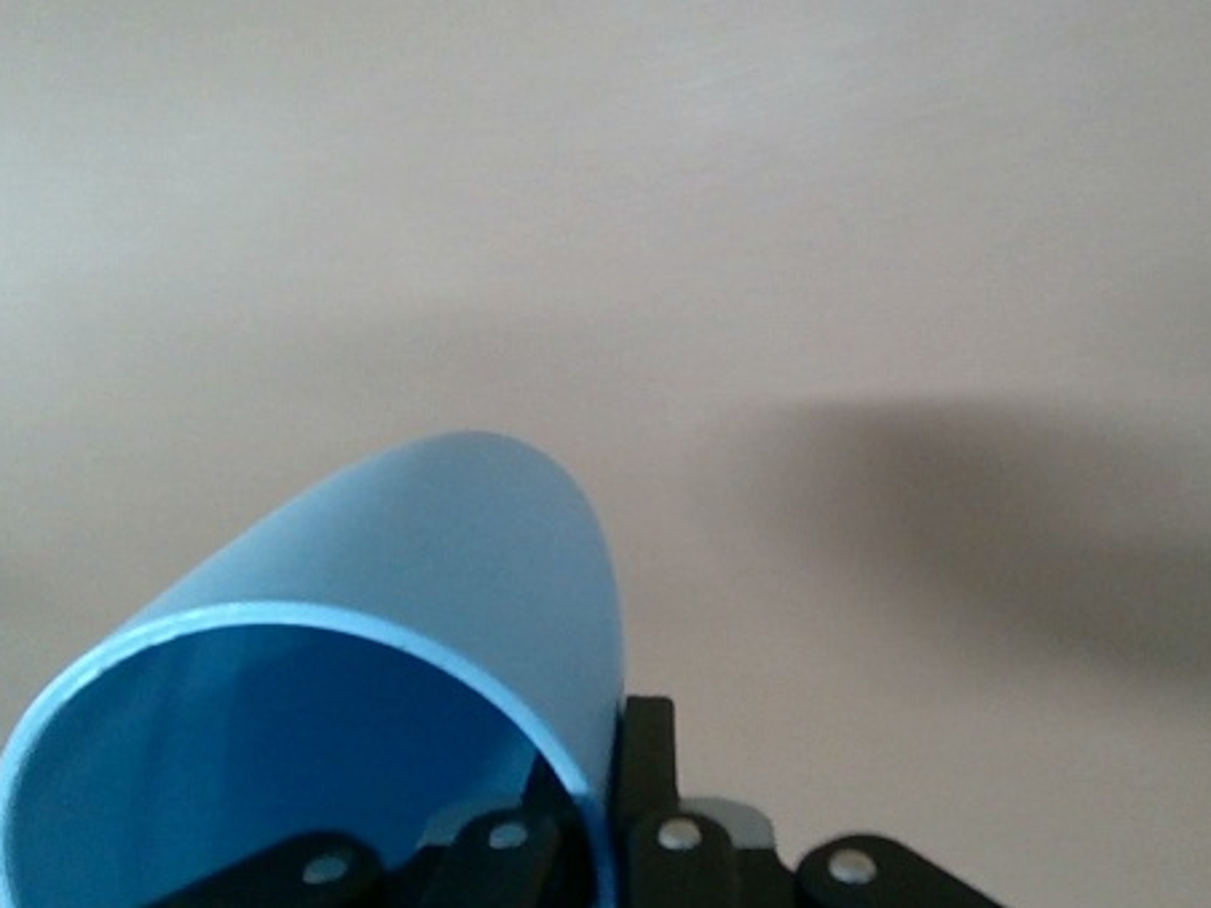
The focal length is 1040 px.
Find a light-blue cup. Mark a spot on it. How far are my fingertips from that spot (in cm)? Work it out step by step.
Where the fingertips would meet: pixel (621, 759), depth ≈ 16.4 cm
Light-blue cup: pixel (365, 670), depth ≈ 19.5 cm
Forward = object depth − fingertip depth = 19.5 − 16.4 = 3.1 cm
Right of the fingertips ≈ -5.0 cm
Down from the fingertips ≈ -0.5 cm
Straight-line distance = √(forward² + right² + down²) = √(3.1² + (-5.0)² + (-0.5)²) = 5.9 cm
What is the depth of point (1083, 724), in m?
0.30
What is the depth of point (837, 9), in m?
0.29
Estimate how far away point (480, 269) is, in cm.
36.0
